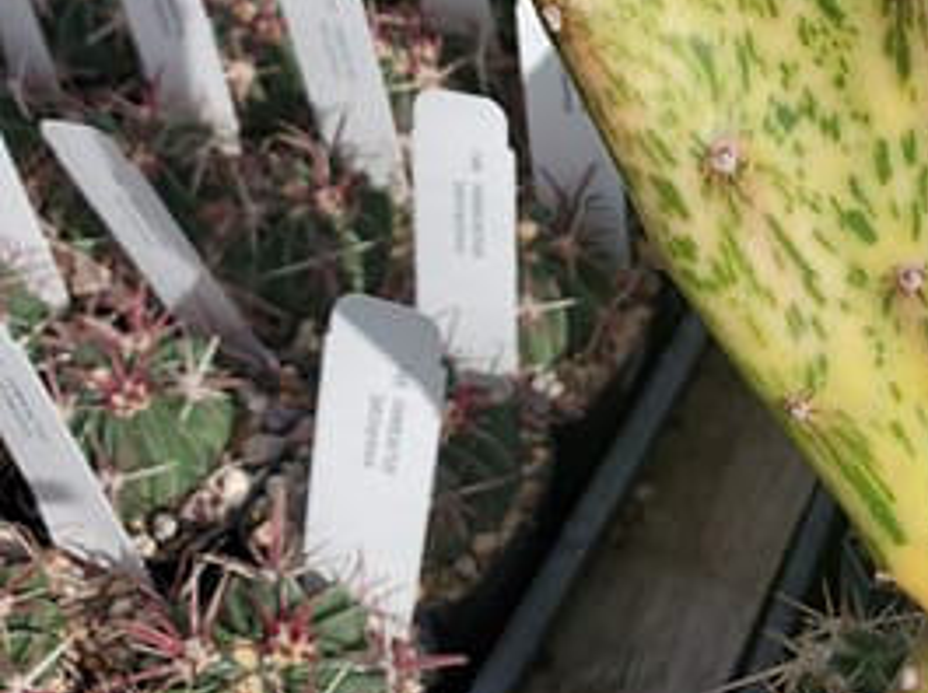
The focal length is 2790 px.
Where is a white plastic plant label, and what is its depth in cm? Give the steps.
Position in the image: (376, 449)
Endpoints: (369, 603), (383, 299)
Span in the image = √((383 − 369)² + (603 − 299)²) = 304 px
Actual span ≈ 6.1 cm
Depth = focal length × actual span / span in the image = 2790 × 6.1 / 304 = 56.0 cm
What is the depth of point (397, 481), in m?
0.559
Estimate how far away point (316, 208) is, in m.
0.671
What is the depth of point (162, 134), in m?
0.689
